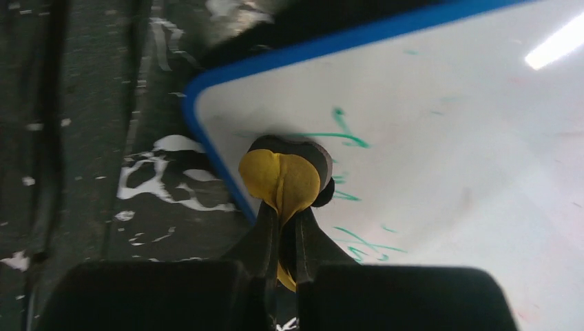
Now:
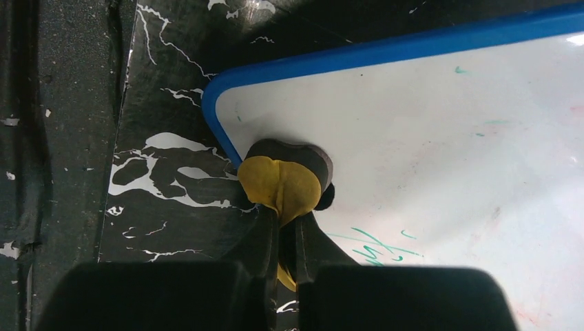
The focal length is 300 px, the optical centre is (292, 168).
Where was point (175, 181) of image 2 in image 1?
[182, 184]
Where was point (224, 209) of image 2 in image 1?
[228, 213]
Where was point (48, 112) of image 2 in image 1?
[66, 121]
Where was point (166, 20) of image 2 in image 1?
[179, 31]
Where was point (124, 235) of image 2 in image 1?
[132, 242]
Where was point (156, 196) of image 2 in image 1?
[163, 200]
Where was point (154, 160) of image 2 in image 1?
[162, 162]
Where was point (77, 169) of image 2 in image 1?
[88, 177]
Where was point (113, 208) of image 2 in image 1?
[123, 213]
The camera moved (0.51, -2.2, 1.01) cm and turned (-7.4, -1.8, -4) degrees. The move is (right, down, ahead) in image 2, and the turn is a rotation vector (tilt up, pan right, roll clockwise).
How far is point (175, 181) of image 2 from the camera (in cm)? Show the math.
In image 1: (182, 184)
Lens distortion: small
Without the rotation = (182, 184) rotated by (7.4, 1.8, 4) degrees = (193, 138)
Disparity in y = 138 − 181 = -43 px
Pixels from centre = 138 − 168 = -30 px
Depth = (focal length × move down − pixels from centre × move ahead) / disparity = (300 × (-2.2) − (-30) × 1.01) / (-43) = (-660 − (-30.3)) / (-43) = -629.7 / (-43) = 14.6 cm
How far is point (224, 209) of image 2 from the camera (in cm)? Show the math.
In image 1: (228, 213)
Lens distortion: small
Without the rotation = (228, 213) rotated by (7.4, 1.8, 4) degrees = (237, 170)
Disparity in y = 170 − 209 = -39 px
Pixels from centre = 170 − 168 = 2 px
Depth = (focal length × move down − pixels from centre × move ahead) / disparity = (300 × (-2.2) − 2 × 1.01) / (-39) = (-660 − 2.02) / (-39) = -662.02 / (-39) = 17.0 cm
